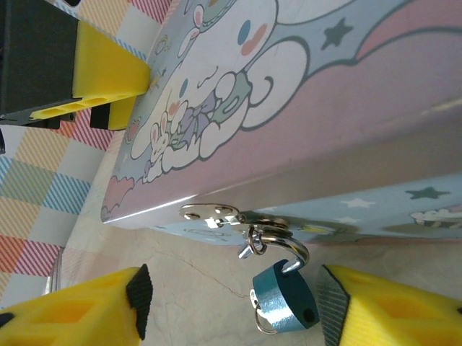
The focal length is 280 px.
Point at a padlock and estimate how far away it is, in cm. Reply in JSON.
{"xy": [283, 298], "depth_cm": 10.4}
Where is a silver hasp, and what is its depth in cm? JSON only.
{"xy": [211, 212], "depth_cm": 8.2}
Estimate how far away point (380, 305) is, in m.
0.071
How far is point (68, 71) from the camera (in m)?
0.130
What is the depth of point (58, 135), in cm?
65.3
